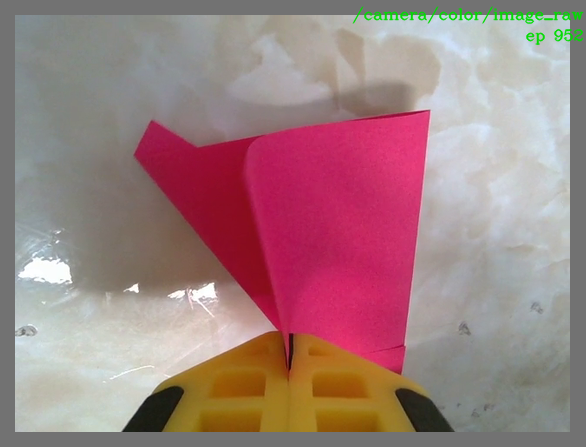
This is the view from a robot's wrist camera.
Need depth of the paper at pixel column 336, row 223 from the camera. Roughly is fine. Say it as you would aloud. Eleven centimetres
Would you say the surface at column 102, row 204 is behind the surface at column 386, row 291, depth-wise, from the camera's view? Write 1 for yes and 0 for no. 0
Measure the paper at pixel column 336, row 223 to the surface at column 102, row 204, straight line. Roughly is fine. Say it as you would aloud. Seven centimetres
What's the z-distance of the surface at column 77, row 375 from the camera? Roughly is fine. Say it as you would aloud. Ten centimetres
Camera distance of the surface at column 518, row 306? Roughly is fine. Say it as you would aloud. Eighteen centimetres
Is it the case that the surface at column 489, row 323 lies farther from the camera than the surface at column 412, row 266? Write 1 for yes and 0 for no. 1
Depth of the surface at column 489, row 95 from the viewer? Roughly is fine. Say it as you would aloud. Twelve centimetres
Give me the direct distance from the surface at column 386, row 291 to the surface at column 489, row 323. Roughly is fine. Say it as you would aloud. Eight centimetres
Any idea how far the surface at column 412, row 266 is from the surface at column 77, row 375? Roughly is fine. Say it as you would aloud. Twelve centimetres
